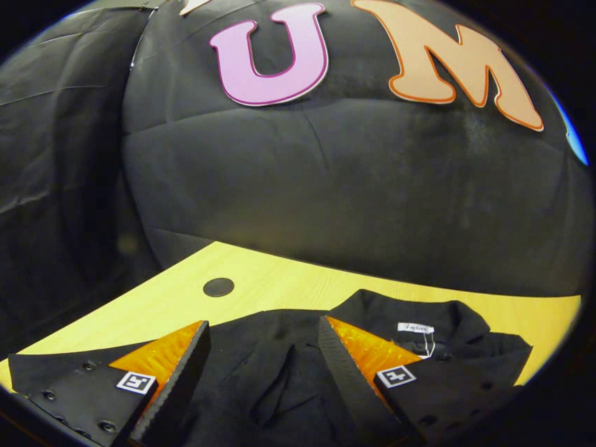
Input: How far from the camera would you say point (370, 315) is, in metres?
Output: 0.357 metres.
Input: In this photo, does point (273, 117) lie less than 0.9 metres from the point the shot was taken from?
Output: Yes.
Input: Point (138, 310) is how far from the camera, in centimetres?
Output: 36.3 centimetres.
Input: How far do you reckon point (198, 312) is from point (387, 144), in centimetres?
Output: 51.7 centimetres.
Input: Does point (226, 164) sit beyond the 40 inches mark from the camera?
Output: No.
